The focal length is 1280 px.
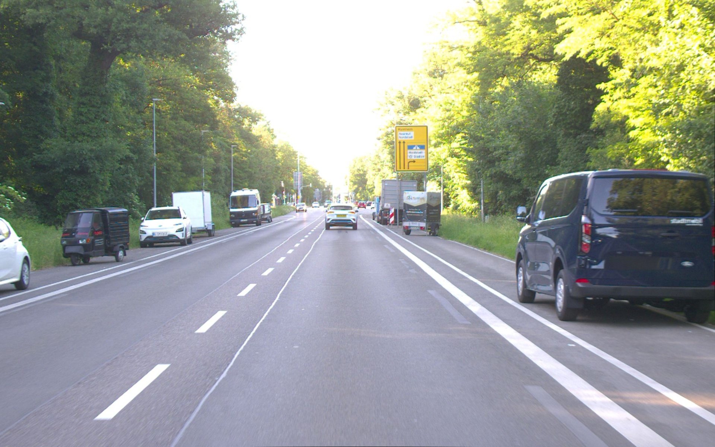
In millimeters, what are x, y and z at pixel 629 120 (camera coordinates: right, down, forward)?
(9864, -3503, 45859)

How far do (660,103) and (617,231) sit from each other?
25616mm

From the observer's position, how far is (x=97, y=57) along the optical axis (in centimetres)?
7173

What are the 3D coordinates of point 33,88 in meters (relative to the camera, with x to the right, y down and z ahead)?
(-16.24, -6.54, 64.46)

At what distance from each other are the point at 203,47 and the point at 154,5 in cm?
576

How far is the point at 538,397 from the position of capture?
404 inches

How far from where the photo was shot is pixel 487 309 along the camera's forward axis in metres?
18.8

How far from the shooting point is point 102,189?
63.7 metres

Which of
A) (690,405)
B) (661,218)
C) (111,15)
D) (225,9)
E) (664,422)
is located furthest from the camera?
(225,9)

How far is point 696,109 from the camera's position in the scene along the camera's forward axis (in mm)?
33409

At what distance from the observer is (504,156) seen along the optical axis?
74.4m

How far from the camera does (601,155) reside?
5420 cm

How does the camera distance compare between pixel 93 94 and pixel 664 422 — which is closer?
pixel 664 422

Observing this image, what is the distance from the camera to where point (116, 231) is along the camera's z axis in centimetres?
3620

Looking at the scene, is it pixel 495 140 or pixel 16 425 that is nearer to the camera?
pixel 16 425

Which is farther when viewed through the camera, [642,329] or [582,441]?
[642,329]

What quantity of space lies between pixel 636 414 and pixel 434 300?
10.7 metres

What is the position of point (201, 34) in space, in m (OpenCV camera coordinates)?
(-7.60, -9.07, 63.13)

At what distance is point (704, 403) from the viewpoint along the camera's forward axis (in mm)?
10022

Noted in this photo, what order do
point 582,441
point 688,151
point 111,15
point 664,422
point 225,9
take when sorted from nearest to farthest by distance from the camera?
point 582,441
point 664,422
point 688,151
point 111,15
point 225,9

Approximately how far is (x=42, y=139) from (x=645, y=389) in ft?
192

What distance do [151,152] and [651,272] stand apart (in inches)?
2556

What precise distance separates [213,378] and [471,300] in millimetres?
10008
